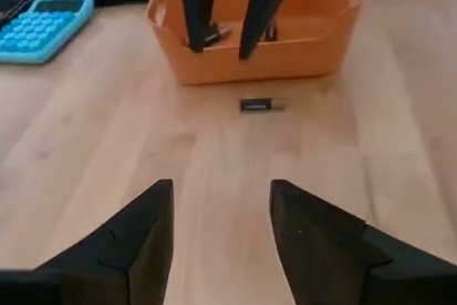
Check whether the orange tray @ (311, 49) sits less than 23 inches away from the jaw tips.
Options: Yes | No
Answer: Yes
